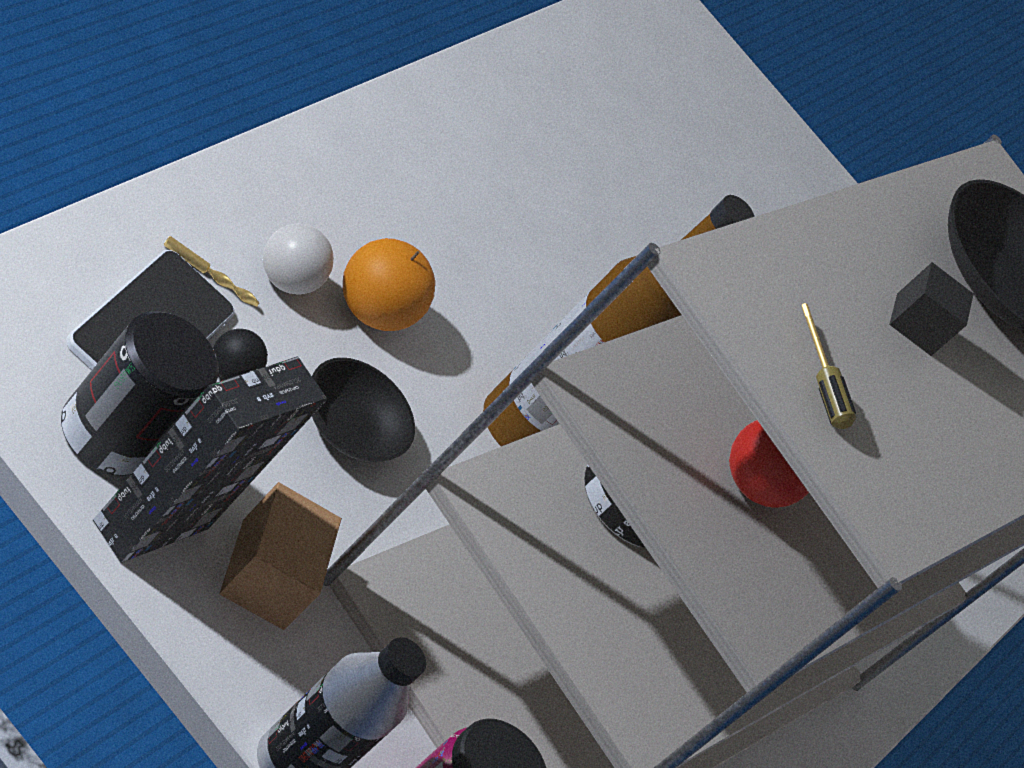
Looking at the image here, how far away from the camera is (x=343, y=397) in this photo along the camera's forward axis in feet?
6.91

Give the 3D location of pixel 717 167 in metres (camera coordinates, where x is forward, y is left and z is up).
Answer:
(2.606, -0.201, 0.212)

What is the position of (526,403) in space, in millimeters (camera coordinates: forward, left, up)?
(2156, -12, -16)

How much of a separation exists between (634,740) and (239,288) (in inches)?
20.05

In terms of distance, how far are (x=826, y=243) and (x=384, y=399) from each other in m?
0.43

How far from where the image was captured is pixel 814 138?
273.9cm

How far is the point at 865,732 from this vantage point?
2.24 meters

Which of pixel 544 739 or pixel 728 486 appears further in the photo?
pixel 544 739

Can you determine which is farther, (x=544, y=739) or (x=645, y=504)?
(x=544, y=739)

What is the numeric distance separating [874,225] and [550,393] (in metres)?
0.27

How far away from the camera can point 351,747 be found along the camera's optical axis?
5.907 feet

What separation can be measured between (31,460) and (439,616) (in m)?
0.34

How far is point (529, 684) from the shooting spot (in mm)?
2027

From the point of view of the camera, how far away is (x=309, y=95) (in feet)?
12.54

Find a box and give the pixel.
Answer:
(281,556)

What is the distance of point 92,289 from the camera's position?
6.637ft

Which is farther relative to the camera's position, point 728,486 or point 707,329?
point 728,486

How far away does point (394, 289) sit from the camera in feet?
6.99

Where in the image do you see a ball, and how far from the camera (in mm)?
(239, 352), 2019 mm
